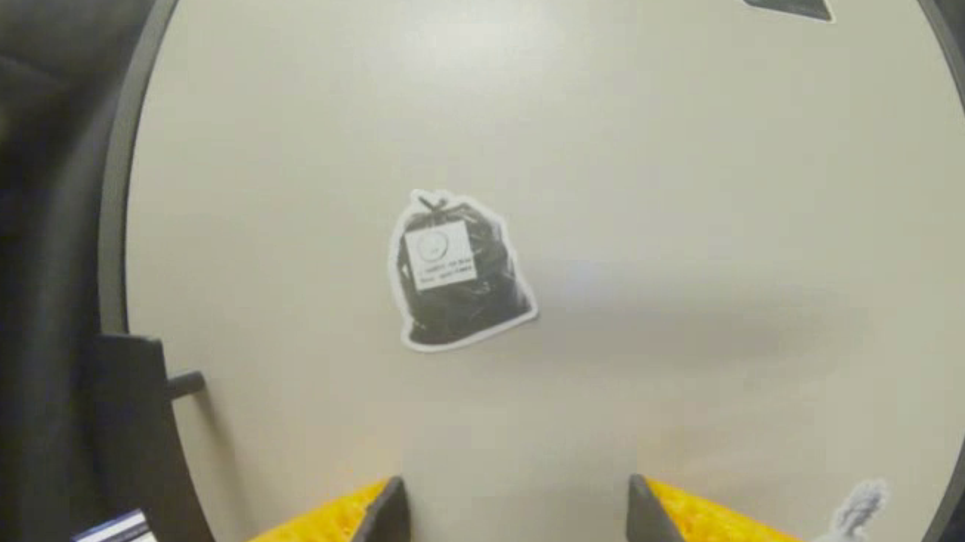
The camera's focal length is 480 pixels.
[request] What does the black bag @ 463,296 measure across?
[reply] 3.1 cm.
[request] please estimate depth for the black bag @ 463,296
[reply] 12.4 cm.
